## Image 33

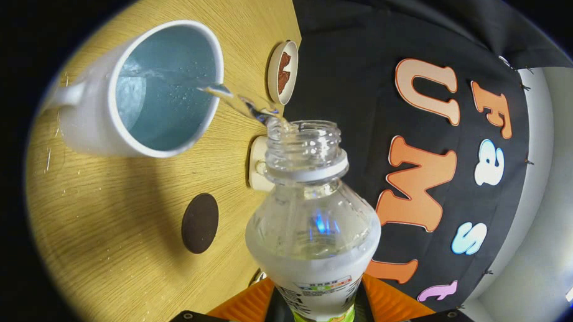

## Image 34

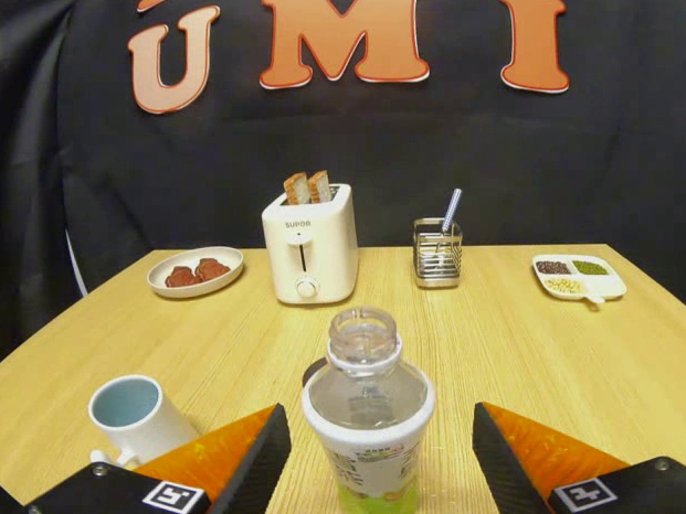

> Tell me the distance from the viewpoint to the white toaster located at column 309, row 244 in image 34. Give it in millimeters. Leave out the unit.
486
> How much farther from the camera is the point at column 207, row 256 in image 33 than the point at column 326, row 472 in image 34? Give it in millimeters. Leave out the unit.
66
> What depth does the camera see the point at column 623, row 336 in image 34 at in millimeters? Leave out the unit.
350
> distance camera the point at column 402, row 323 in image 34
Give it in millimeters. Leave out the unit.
466
